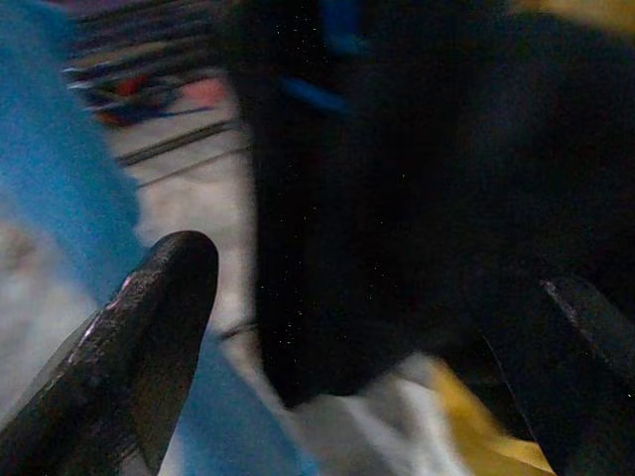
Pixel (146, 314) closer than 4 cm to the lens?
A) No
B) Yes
A
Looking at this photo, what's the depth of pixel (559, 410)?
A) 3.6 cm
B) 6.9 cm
B
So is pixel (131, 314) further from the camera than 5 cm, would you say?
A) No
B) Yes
B
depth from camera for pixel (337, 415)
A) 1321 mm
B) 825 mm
B
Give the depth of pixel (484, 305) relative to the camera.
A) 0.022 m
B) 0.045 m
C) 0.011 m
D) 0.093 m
D
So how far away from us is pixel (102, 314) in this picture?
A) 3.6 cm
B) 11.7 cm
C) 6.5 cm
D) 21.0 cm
C
